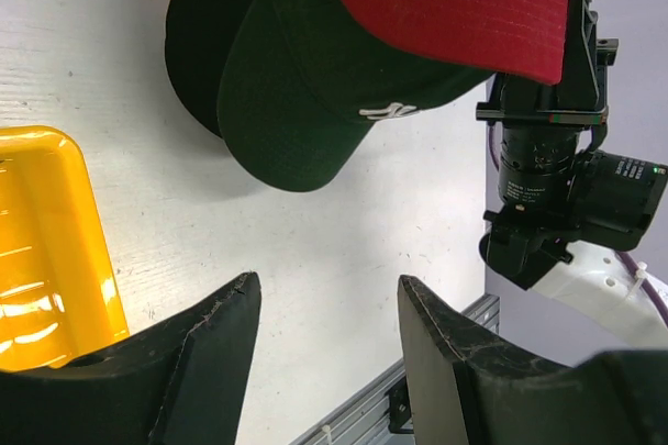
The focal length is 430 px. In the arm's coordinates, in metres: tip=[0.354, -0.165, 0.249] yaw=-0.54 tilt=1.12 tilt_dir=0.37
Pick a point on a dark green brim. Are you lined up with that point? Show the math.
Dark green brim: at (293, 144)
Spot straight below the gripper: (78, 240)
Offset right in the picture ≈ 0.101 m
Offset up in the picture ≈ 0.065 m
Picture right, in the arm's axes = (cos(yaw), sin(yaw)) = (cos(-0.54), sin(-0.54)) = (0.858, -0.514)
Picture up, in the arm's axes = (-sin(yaw), cos(yaw)) = (0.514, 0.858)
Move = offset right × picture right + offset up × picture up = 0.101 × (0.858, -0.514) + 0.065 × (0.514, 0.858) = (0.120, 0.004) m
New position = tip + move = (0.354, -0.165) + (0.120, 0.004) = (0.474, -0.161) m
Length of the move = √(0.120² + 0.004²) = 0.120 m
Lined up (within 0.02 m)? 0.120 ≥ 0.02, so no
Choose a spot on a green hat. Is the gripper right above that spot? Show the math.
Green hat: at (309, 82)
Spot straight below the gripper: (78, 240)
Offset right in the picture ≈ 0.079 m
Offset up in the picture ≈ 0.096 m
Picture right, in the arm's axes = (cos(yaw), sin(yaw)) = (cos(-0.54), sin(-0.54)) = (0.858, -0.514)
Picture up, in the arm's axes = (-sin(yaw), cos(yaw)) = (0.514, 0.858)
Move = offset right × picture right + offset up × picture up = 0.079 × (0.858, -0.514) + 0.096 × (0.514, 0.858) = (0.117, 0.042) m
New position = tip + move = (0.354, -0.165) + (0.117, 0.042) = (0.471, -0.123) m
Length of the move = √(0.117² + 0.042²) = 0.124 m
Lined up (within 0.02 m)? 0.124 ≥ 0.02, so no
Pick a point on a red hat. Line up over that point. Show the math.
Red hat: at (489, 18)
Spot straight below the gripper: (78, 240)
Offset right in the picture ≈ 0.065 m
Offset up in the picture ≈ 0.101 m
Picture right, in the arm's axes = (cos(yaw), sin(yaw)) = (cos(-0.54), sin(-0.54)) = (0.858, -0.514)
Picture up, in the arm's axes = (-sin(yaw), cos(yaw)) = (0.514, 0.858)
Move = offset right × picture right + offset up × picture up = 0.065 × (0.858, -0.514) + 0.101 × (0.514, 0.858) = (0.108, 0.053) m
New position = tip + move = (0.354, -0.165) + (0.108, 0.053) = (0.462, -0.112) m
Length of the move = √(0.108² + 0.053²) = 0.120 m
Lined up before the move (within 0.02 m)? 0.120 ≥ 0.02, so no
